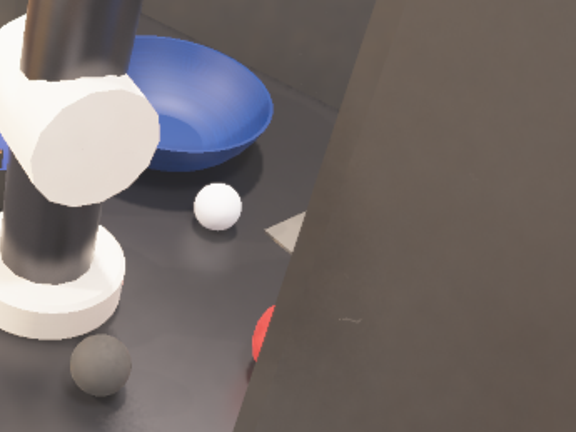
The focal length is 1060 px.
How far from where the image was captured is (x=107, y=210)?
886mm

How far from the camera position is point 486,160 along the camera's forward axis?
0.923 ft

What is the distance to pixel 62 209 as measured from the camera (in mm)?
708

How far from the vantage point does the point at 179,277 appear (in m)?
0.843

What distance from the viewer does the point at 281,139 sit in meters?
1.036

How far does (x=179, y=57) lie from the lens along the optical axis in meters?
1.028

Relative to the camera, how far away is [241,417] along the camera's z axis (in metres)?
0.388
